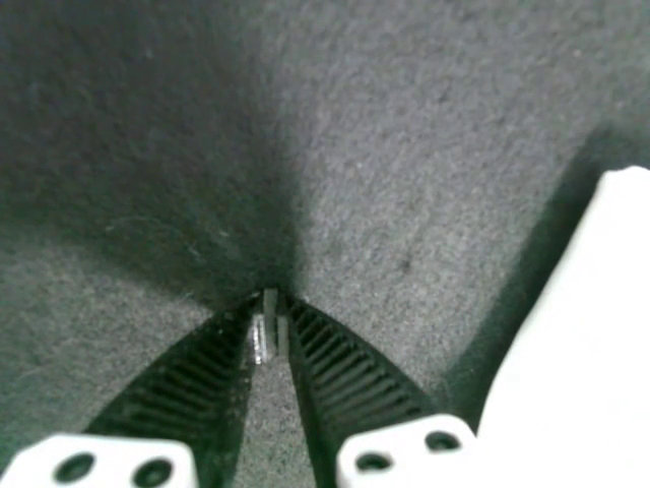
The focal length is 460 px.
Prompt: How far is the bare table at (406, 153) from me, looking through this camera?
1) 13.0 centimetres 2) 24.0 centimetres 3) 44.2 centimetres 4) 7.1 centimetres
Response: 1

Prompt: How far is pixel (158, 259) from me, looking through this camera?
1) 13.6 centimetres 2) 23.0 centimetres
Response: 1

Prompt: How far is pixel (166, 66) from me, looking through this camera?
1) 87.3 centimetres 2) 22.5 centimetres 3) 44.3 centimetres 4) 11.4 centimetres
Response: 4

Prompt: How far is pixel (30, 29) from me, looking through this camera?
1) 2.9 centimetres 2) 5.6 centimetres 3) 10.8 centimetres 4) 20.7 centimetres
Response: 3

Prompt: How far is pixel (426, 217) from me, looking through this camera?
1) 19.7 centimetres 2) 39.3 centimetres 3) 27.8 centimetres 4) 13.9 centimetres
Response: 4

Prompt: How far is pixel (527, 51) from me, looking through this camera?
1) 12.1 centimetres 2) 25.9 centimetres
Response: 1

